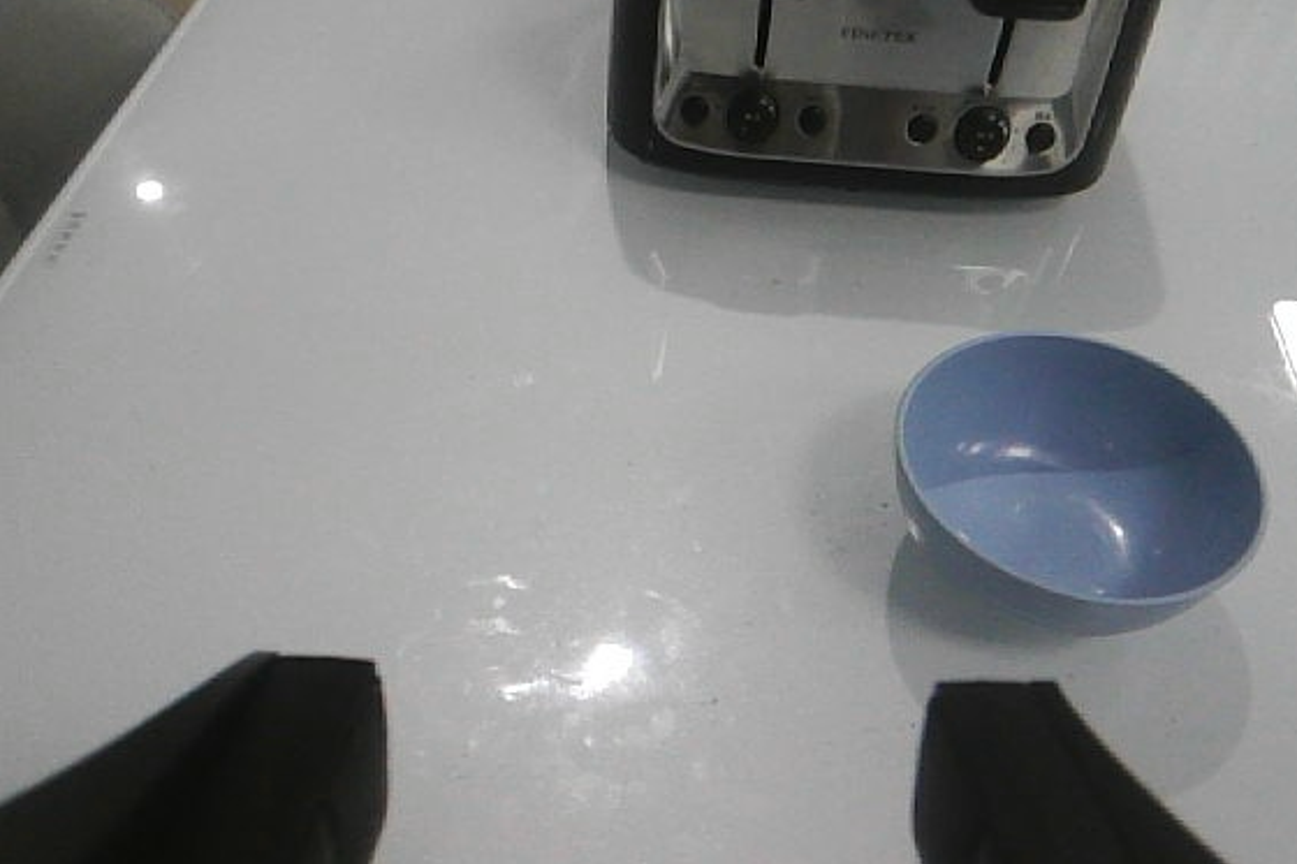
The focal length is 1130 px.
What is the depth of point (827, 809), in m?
0.388
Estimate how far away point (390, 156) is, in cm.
62.4
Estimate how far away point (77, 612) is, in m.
0.428
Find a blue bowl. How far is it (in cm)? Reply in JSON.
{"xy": [1073, 482], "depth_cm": 48.1}
